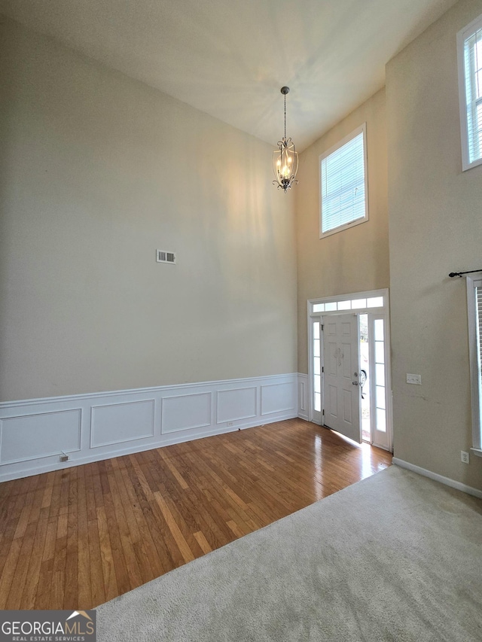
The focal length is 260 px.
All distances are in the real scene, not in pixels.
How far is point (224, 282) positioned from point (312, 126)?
3296mm

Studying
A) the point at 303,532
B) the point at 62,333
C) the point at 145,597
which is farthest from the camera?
the point at 62,333

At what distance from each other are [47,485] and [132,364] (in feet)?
5.11

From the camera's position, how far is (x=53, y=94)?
327 centimetres

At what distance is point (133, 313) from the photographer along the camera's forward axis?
3686 mm

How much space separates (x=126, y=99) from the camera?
3.72 meters

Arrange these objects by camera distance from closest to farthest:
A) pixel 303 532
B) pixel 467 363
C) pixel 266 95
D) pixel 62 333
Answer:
pixel 303 532, pixel 467 363, pixel 62 333, pixel 266 95

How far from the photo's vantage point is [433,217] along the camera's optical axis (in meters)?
3.01

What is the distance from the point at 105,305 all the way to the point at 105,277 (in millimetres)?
388

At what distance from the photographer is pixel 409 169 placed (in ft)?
10.7

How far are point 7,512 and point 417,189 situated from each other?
5.57 meters

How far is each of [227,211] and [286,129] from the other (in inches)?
76.7

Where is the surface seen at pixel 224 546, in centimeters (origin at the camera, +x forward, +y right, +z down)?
(198, -12, 173)

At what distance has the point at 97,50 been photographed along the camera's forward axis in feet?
11.2

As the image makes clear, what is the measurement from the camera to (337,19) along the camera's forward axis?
9.91 feet

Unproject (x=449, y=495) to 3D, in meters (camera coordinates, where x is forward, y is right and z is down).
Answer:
(2.61, 2.11, 1.77)

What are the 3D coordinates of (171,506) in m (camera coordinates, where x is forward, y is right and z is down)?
(2.49, -0.67, 1.79)

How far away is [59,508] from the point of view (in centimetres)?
247

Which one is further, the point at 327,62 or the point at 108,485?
the point at 327,62

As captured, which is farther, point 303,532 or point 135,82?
point 135,82

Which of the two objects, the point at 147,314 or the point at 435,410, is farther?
the point at 147,314

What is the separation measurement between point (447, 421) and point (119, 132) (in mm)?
5562

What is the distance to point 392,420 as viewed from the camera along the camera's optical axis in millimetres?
3520
